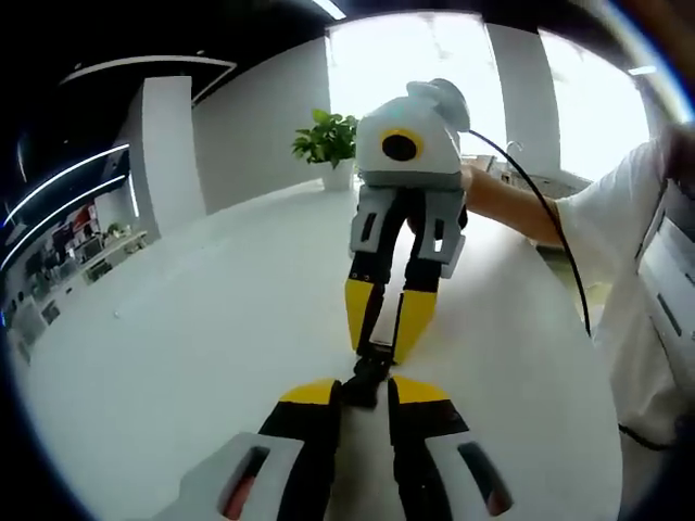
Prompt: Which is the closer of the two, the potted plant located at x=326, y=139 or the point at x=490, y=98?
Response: Closer: the potted plant located at x=326, y=139

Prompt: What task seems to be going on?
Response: Two grippers seem to be handling a small black object together, perhaps passing it over or pulling it apart.

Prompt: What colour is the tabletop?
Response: The tabletop is white.

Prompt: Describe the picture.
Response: Two grippers with black and yellow fingertips meet at a small black object over a white table, with a person at the right, a potted plant behind, and bright windows in the background.

